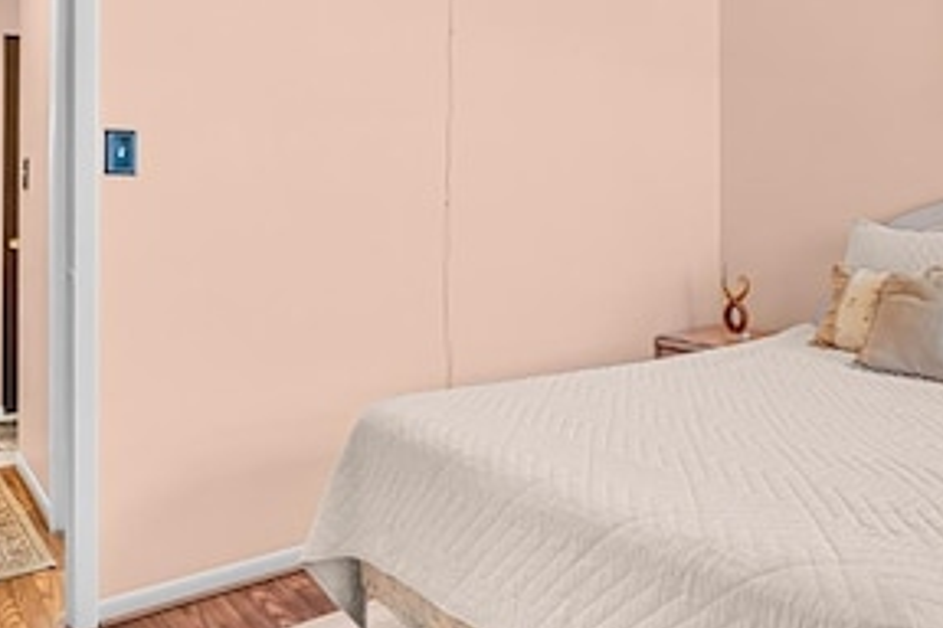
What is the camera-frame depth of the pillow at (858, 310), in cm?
300.2
